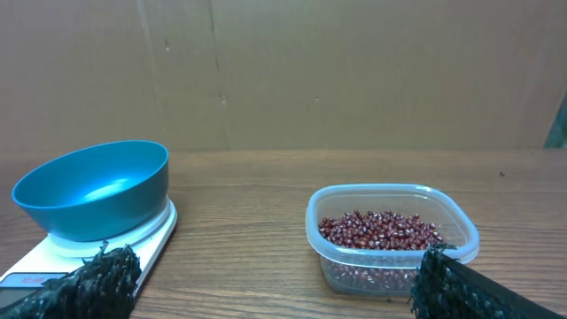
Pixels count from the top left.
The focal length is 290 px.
Prompt: Along the viewing direction, how far away is the spot at pixel [219, 142]?
Options: 64.0 cm | 481.8 cm | 245.9 cm | 125.5 cm
Response: 64.0 cm

Prompt: The spot at pixel [143, 125] or the spot at pixel [299, 42]: which one is nearer the camera?
Options: the spot at pixel [299, 42] | the spot at pixel [143, 125]
Response: the spot at pixel [299, 42]

Prompt: Okay, the spot at pixel [370, 247] versus the spot at pixel [166, 81]: which one's closer to the camera?
Options: the spot at pixel [166, 81] | the spot at pixel [370, 247]
Response: the spot at pixel [370, 247]

Prompt: Estimate the distance from the camera to the spot at pixel [432, 30].
Options: 199.7 cm | 100.4 cm | 397.1 cm | 50.5 cm
Response: 50.5 cm

Prompt: Any idea how far the spot at pixel [239, 54] is from the spot at pixel [219, 142]?
Options: 19.4 cm | 40.8 cm
Response: 19.4 cm

Prompt: What's the range from the camera to the spot at pixel [239, 54]?
Options: 38.2 cm | 55.6 cm
Response: 55.6 cm

Prompt: How far does the spot at pixel [299, 42] sit from the spot at pixel [370, 247]?
Options: 39.9 cm | 81.6 cm
Response: 39.9 cm

